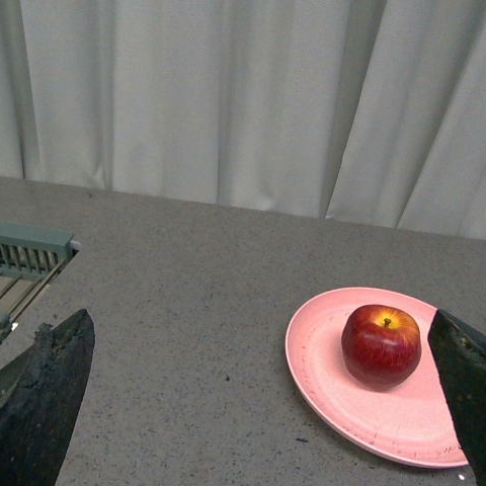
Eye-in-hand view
Say right or left: which way should the apple move to be centred horizontally in this photo?

left

width of the apple more than 3.9 cm?

yes

In image coordinates, must the apple move up or down to reach the plate near (401, 424)?

down

